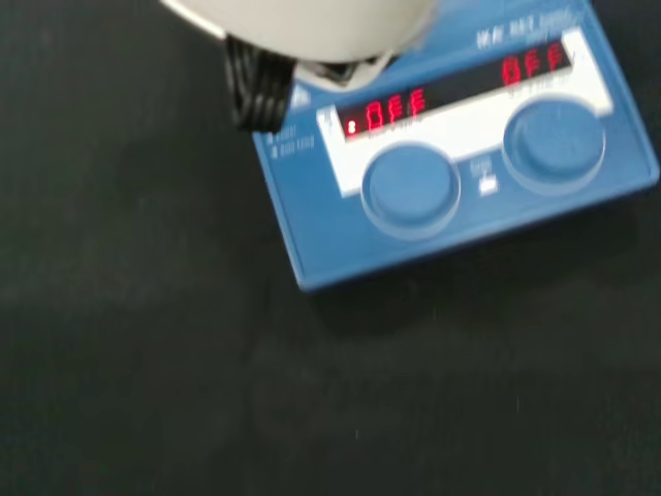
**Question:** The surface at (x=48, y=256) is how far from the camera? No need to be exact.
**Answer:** about 32 cm

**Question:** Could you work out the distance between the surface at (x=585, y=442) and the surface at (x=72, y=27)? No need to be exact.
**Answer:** about 37 cm

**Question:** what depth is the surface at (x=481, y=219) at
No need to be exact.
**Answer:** about 26 cm

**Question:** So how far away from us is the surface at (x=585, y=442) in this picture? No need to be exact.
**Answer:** about 24 cm

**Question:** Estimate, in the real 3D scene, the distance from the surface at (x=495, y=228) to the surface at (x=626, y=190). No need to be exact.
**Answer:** about 5 cm

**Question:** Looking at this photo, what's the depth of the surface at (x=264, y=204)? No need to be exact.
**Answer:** about 31 cm

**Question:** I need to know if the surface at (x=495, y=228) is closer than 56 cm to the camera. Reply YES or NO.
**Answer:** YES

